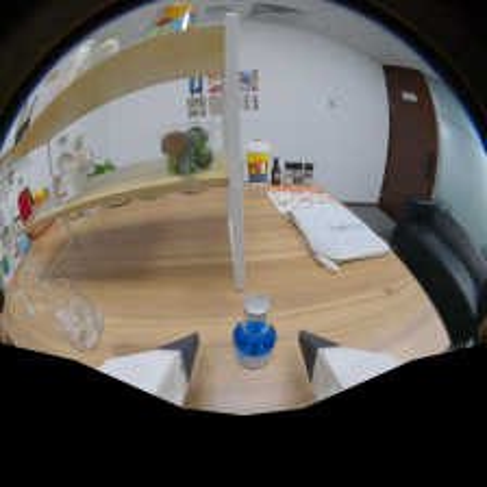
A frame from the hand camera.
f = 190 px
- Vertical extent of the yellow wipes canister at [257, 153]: 14.6 cm
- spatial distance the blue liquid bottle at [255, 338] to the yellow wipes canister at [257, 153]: 54.8 cm
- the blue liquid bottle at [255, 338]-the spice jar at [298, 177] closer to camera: the blue liquid bottle
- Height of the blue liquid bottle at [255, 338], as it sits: 10.1 cm
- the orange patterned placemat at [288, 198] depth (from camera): 53.8 cm
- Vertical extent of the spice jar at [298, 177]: 7.0 cm
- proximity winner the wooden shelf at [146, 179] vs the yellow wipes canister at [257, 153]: the wooden shelf
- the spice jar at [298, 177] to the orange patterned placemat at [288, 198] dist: 14.9 cm
